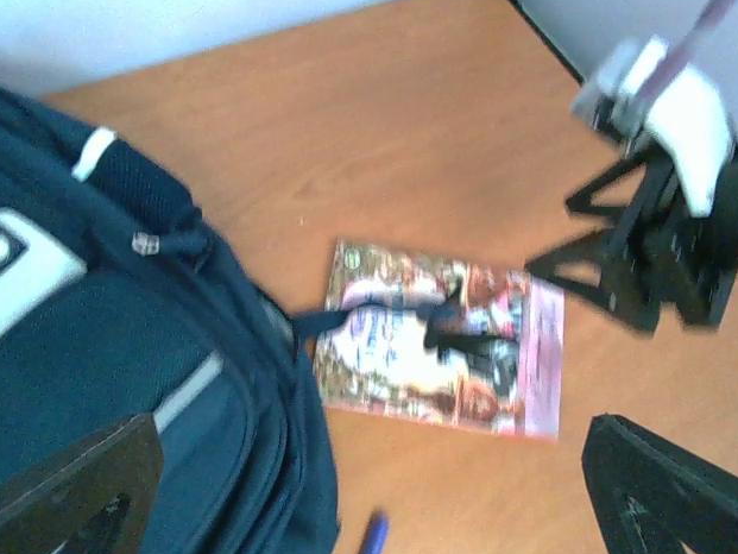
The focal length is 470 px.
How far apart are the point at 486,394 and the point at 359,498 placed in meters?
0.125

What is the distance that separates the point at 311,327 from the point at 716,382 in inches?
14.02

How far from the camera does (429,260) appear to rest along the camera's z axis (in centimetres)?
39.6

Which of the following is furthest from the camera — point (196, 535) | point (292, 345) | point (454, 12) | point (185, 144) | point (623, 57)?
point (454, 12)

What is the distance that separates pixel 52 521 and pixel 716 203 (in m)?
0.265

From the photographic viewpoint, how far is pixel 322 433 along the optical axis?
319 millimetres

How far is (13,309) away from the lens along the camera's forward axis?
10.57 inches

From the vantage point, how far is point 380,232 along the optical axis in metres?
0.416

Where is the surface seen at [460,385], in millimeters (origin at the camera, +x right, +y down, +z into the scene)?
(72, 86, 367)

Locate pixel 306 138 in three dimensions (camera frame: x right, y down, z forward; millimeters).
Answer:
(-60, -132, 443)

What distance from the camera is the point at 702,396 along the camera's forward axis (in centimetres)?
39.8

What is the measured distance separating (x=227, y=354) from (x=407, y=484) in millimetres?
163

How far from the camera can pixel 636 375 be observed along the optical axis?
0.397 metres

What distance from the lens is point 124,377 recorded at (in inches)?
10.47

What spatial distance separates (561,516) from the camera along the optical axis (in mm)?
344

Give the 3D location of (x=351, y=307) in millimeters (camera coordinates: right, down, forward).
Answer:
(-14, 24, 375)

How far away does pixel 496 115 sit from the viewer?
1.607 feet

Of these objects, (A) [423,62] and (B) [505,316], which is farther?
(A) [423,62]

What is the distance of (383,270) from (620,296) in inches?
7.46

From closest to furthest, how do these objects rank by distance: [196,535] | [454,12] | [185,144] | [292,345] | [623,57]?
[623,57]
[196,535]
[292,345]
[185,144]
[454,12]

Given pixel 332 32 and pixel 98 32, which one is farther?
pixel 332 32

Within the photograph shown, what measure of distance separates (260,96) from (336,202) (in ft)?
0.454

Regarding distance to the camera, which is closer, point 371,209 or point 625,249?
point 625,249
